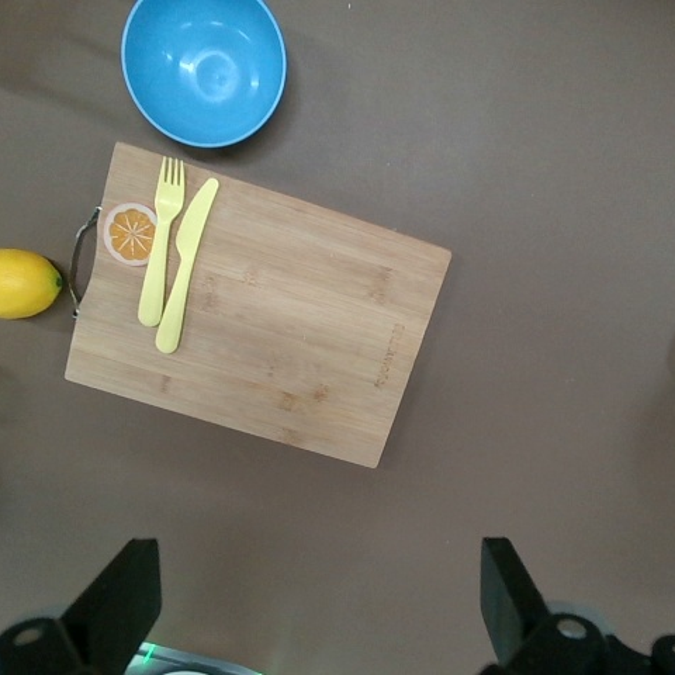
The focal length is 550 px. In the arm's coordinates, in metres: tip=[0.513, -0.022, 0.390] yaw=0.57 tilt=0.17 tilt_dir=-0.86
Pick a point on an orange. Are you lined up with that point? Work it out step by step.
Orange: pixel (128, 232)
Spot straight below the gripper: (336, 310)
Offset right in the picture: about -0.190 m
Offset up in the picture: about 0.079 m
Picture right, in the arm's axes = (cos(yaw), sin(yaw)) = (cos(0.57), sin(0.57)) = (0.842, 0.540)
Picture up, in the arm's axes = (-sin(yaw), cos(yaw)) = (-0.540, 0.842)
Move = offset right * picture right + offset up * picture up = -0.190 * (0.842, 0.540) + 0.079 * (-0.540, 0.842) = (-0.203, -0.036) m
Goal = tip + move = (0.513, -0.022) + (-0.203, -0.036) = (0.310, -0.058) m
Distance to move = sqrt((-0.203)^2 + (-0.036)^2) = 0.206 m
Lined up (within 0.02 m)? 0.206 >= 0.02, so no
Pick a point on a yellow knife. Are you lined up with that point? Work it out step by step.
Yellow knife: pixel (190, 231)
Spot straight below the gripper: (336, 310)
Offset right in the picture: about -0.134 m
Offset up in the picture: about 0.079 m
Picture right, in the arm's axes = (cos(yaw), sin(yaw)) = (cos(0.57), sin(0.57)) = (0.842, 0.540)
Picture up, in the arm's axes = (-sin(yaw), cos(yaw)) = (-0.540, 0.842)
Move = offset right * picture right + offset up * picture up = -0.134 * (0.842, 0.540) + 0.079 * (-0.540, 0.842) = (-0.155, -0.006) m
Goal = tip + move = (0.513, -0.022) + (-0.155, -0.006) = (0.358, -0.028) m
Distance to move = sqrt((-0.155)^2 + (-0.006)^2) = 0.155 m
Lined up (within 0.02 m)? 0.155 >= 0.02, so no
